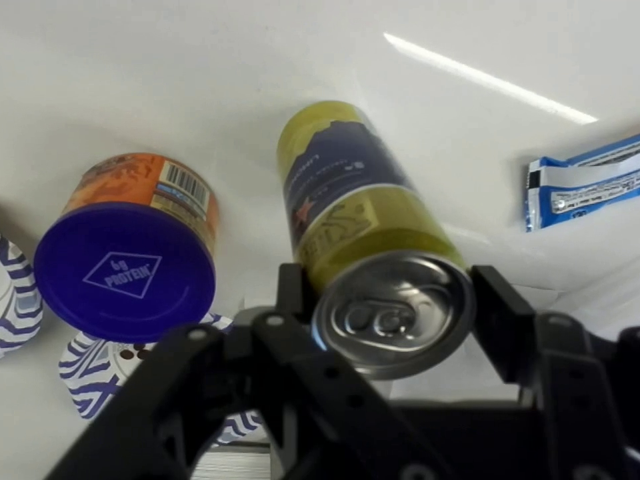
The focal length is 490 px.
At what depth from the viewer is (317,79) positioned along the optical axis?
0.839 feet

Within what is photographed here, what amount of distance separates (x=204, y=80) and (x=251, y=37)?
3.2cm

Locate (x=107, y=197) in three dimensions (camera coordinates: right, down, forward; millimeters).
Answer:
(-100, -20, 225)

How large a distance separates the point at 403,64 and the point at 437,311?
0.151 metres

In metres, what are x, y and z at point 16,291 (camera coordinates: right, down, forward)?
(-0.175, 0.029, 0.273)

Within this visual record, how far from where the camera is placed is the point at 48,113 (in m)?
0.250

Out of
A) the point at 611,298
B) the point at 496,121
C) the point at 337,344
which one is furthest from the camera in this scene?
the point at 611,298

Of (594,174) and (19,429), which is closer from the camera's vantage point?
(594,174)

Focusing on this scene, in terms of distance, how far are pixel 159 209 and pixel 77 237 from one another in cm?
4.0

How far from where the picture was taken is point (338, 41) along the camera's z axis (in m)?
0.246

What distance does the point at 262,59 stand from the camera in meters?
0.247

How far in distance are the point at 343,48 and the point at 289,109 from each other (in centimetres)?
4.2

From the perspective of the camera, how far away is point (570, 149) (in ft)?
0.970

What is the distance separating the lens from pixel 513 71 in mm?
265

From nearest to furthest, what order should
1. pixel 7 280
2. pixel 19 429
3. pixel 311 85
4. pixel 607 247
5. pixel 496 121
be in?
pixel 311 85 → pixel 496 121 → pixel 7 280 → pixel 607 247 → pixel 19 429

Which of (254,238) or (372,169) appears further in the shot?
(254,238)

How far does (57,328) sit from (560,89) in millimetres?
352

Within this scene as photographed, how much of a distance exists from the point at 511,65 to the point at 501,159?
0.180 ft

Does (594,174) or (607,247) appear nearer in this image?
(594,174)

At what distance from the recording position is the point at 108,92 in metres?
0.247

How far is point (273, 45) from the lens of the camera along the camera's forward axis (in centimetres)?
24.3

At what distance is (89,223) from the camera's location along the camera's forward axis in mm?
220

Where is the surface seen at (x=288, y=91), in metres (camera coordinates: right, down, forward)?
(-0.017, -0.078, 0.258)
